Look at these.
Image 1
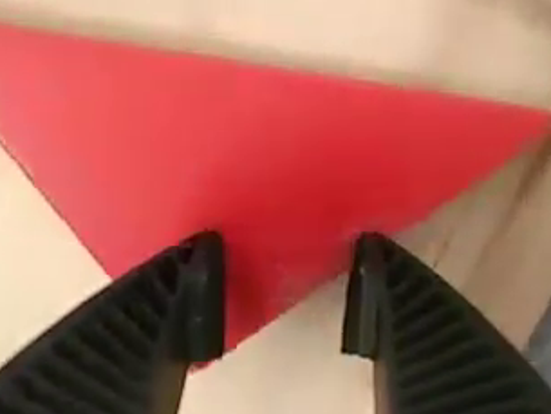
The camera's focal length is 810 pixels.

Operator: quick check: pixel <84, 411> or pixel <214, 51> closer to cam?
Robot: pixel <84, 411>
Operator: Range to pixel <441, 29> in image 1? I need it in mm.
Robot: 122
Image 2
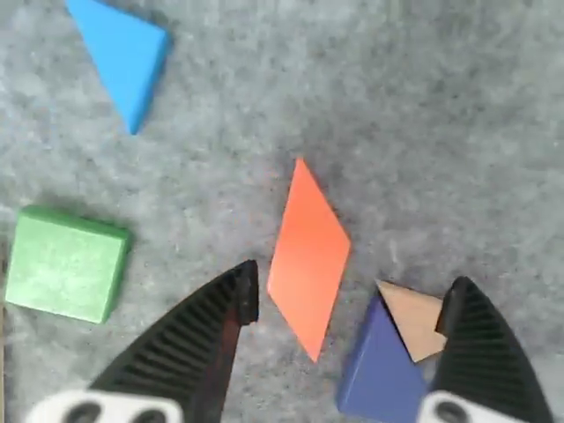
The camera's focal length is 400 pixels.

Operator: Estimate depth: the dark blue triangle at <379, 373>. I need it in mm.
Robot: 155
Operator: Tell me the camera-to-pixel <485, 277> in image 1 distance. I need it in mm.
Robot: 130
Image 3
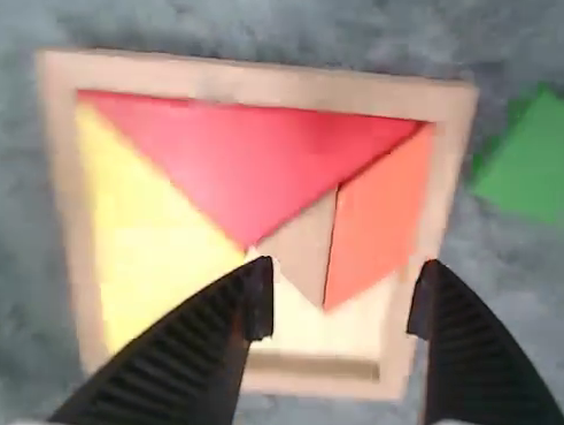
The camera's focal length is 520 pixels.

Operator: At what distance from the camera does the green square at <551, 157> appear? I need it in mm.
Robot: 143
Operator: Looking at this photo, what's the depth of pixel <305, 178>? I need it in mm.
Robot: 155
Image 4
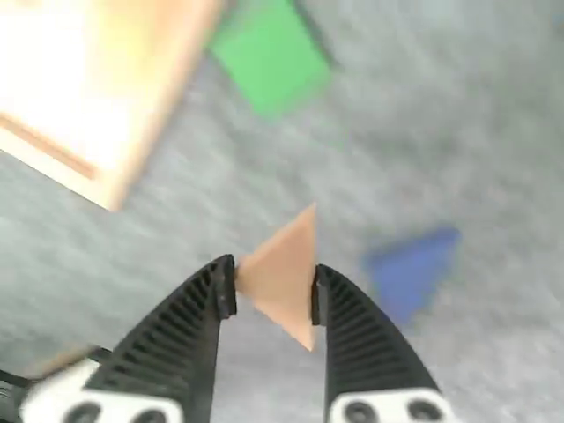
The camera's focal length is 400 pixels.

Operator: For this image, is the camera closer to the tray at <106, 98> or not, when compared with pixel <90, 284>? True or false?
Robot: true
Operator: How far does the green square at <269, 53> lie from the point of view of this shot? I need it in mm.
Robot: 158
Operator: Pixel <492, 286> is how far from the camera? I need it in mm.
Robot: 213
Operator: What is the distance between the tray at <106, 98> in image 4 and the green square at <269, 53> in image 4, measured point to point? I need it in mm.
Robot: 75
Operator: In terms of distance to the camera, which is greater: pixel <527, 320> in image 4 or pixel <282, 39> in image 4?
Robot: pixel <527, 320> in image 4
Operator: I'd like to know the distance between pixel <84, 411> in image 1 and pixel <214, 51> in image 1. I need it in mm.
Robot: 57
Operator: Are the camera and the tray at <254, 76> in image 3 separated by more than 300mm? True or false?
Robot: false
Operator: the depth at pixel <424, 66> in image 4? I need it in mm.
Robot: 168
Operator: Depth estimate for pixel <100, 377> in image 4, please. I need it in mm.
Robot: 81
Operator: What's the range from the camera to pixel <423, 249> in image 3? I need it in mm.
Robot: 164
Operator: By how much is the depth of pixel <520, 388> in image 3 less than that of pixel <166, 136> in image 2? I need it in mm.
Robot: 57
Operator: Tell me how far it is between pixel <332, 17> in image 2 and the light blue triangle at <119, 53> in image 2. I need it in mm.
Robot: 71
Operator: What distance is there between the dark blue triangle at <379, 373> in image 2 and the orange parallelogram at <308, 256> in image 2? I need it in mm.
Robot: 56
